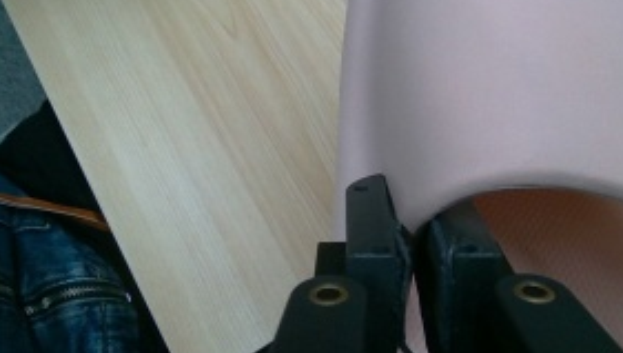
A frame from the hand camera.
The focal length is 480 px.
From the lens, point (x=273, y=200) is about 0.292m away.
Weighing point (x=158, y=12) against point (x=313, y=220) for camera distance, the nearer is point (x=313, y=220).
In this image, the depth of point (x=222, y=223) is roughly 0.294m.
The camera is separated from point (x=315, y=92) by 0.304m.
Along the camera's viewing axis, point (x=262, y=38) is 0.319m out.
